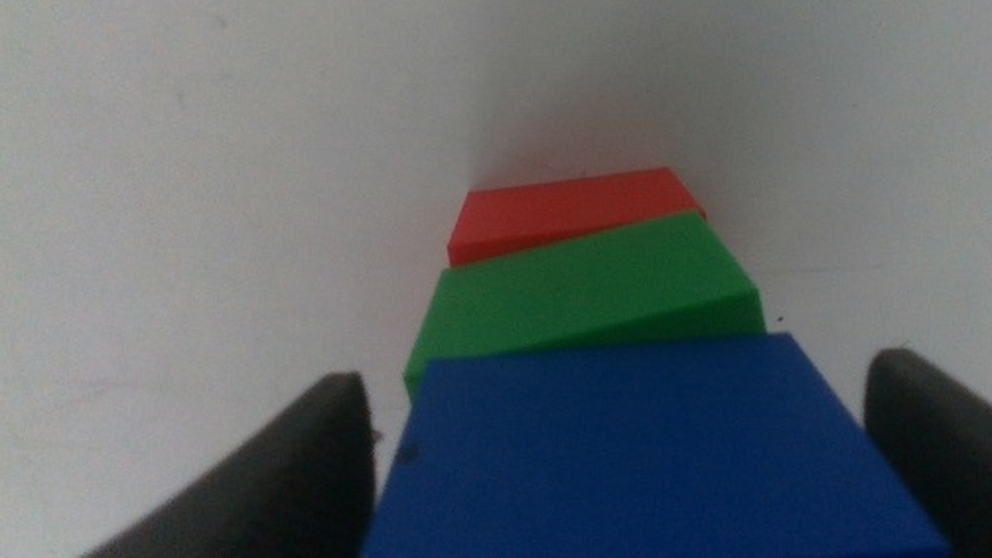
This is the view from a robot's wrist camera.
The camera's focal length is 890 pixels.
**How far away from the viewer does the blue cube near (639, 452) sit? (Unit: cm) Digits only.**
10

